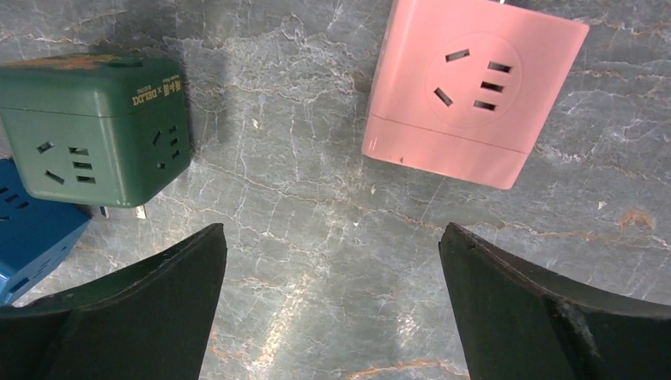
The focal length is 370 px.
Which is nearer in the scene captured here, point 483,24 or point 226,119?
point 483,24

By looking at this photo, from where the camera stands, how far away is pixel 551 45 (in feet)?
0.37

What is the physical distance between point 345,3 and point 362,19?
0.034 feet

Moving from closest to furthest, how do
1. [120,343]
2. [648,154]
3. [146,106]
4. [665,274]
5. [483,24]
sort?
[120,343] < [483,24] < [146,106] < [648,154] < [665,274]

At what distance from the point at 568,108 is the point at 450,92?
0.09 m

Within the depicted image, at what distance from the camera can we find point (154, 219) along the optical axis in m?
0.23

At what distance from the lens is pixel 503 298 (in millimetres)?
93

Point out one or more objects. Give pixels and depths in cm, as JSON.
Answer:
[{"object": "pink cube socket", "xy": [473, 85], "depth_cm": 12.1}]

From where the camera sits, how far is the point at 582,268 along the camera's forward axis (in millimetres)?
217

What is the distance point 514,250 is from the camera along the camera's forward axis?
216 millimetres

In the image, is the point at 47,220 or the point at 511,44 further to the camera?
the point at 47,220

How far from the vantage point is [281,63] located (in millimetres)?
182

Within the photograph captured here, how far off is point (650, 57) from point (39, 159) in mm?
270

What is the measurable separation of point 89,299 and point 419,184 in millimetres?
163

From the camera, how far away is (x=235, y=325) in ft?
0.88

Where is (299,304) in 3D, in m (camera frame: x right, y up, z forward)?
(-0.024, -0.078, 0.252)

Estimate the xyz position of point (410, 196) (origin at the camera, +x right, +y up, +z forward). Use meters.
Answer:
(0.042, -0.004, 0.207)

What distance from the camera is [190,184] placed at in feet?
0.72
